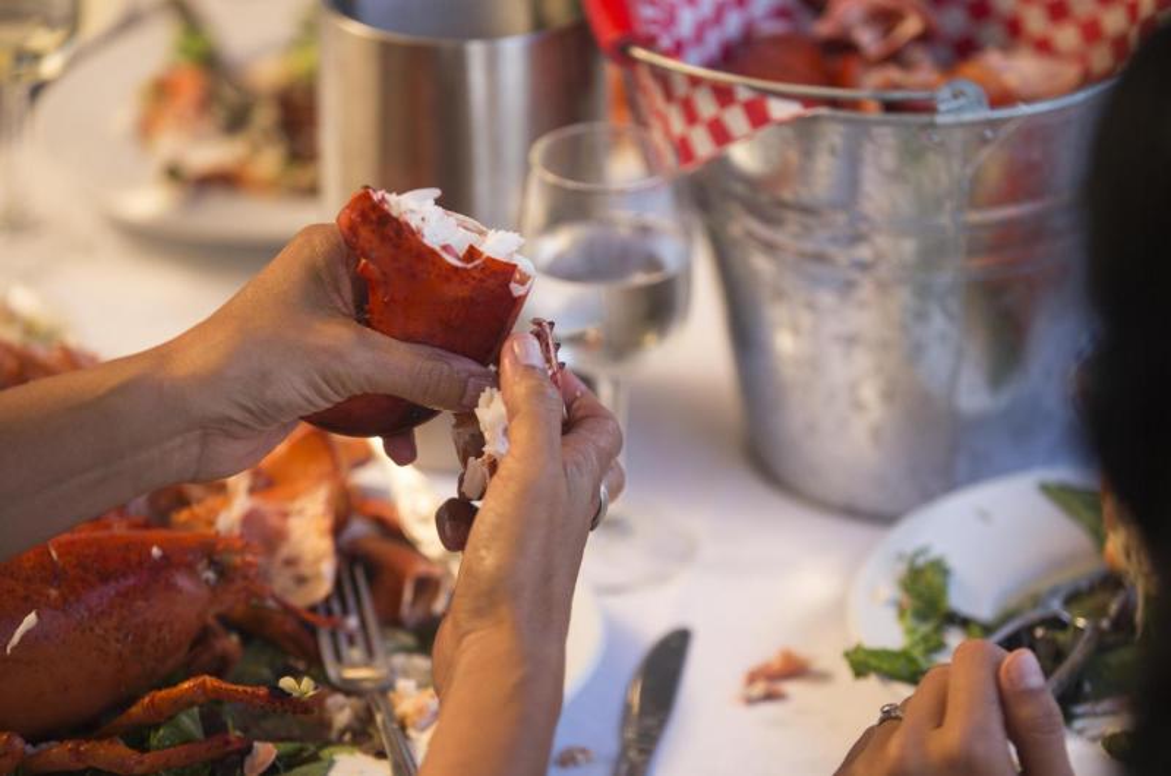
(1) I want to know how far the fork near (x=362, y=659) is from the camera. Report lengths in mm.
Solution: approximately 939 mm
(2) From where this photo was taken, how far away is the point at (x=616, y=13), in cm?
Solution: approximately 104 cm
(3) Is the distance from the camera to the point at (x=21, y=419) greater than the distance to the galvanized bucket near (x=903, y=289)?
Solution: no
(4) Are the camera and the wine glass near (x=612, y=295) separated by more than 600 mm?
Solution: yes
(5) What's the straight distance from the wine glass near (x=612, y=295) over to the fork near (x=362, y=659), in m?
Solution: approximately 0.19 m
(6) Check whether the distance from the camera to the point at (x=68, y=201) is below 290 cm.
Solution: yes
